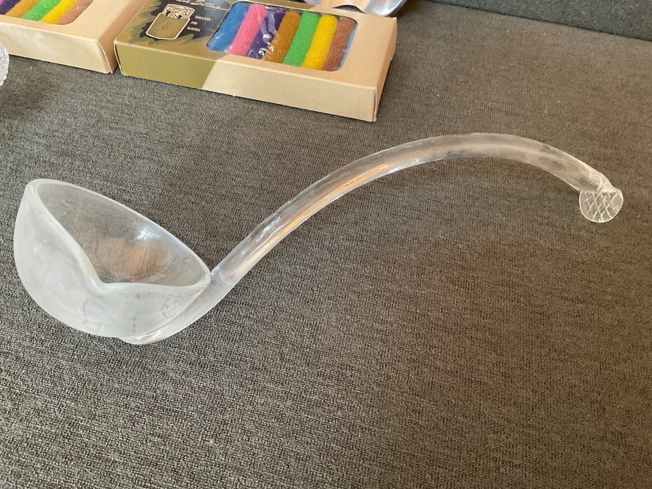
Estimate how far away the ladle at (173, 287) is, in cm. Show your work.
Edge pixels: (15, 264), (624, 199)
Physical size ≈ 35.4 cm
Size in the image = √((624 − 15)² + (264 − 199)²) = 612 px
Focal length ≈ 550 px
Distance from the camera = focal length × physical size / size in the image = 550 × 35.4 / 612 = 31.8 cm
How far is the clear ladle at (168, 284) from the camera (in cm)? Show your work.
Edge pixels: (15, 266), (624, 197)
Physical size ≈ 35.4 cm
Size in the image = √((624 − 15)² + (266 − 197)²) = 613 px
Distance from the camera = focal length × physical size / size in the image = 550 × 35.4 / 613 = 31.8 cm
